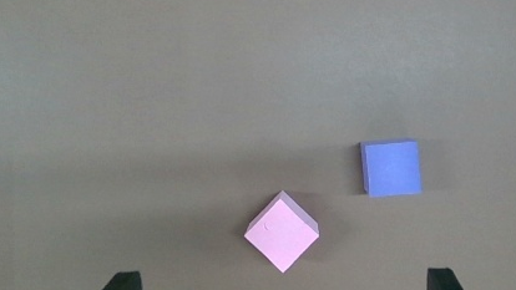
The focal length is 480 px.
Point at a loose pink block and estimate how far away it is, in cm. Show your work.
Position in the image: (283, 232)
Opposite edges: (261, 210), (303, 253)
Span in the image = sqrt((303 - 261)^2 + (253 - 210)^2) = 60 px
True span ≈ 6.8 cm
Distance from the camera = focal length * true span / span in the image = 480 * 6.8 / 60 = 54.4 cm
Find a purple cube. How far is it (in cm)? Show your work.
Position in the image: (391, 168)
Opposite edges: (361, 170), (419, 166)
Span in the image = sqrt((419 - 361)^2 + (170 - 166)^2) = 58 px
True span ≈ 6.6 cm
Distance from the camera = focal length * true span / span in the image = 480 * 6.6 / 58 = 54.6 cm
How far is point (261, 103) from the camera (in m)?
0.603
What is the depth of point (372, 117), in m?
0.606
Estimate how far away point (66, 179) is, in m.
0.599
